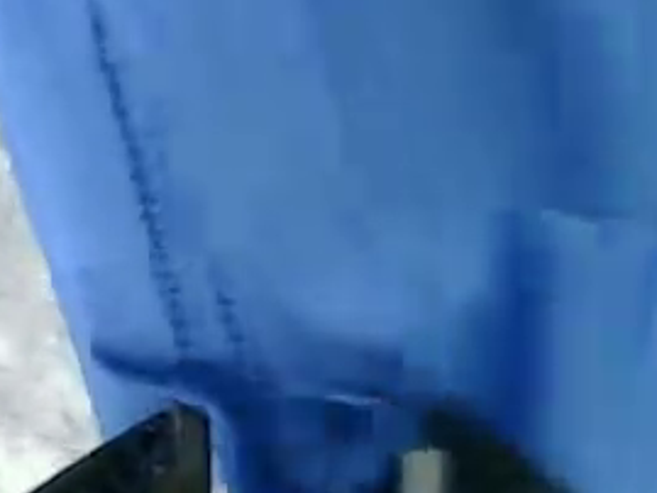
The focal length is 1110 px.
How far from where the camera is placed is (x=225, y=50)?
0.106 m

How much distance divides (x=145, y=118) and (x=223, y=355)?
0.105 ft

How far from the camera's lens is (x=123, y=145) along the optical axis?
0.111 m

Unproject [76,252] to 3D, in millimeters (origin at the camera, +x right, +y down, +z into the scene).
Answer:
(-27, 1, 119)

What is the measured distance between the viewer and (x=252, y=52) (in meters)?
0.107

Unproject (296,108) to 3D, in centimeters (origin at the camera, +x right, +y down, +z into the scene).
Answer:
(-0.3, -1.4, 11.1)

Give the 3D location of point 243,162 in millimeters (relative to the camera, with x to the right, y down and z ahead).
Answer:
(-9, -9, 114)

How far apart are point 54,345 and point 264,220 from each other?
0.033m

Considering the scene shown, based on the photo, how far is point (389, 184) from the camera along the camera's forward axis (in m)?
0.118

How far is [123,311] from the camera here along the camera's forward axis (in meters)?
0.124

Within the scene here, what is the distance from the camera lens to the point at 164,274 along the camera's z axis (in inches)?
4.75

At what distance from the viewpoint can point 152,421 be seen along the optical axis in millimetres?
122

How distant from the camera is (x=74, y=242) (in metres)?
0.118

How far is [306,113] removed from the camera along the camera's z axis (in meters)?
0.111

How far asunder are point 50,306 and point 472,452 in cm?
5.0
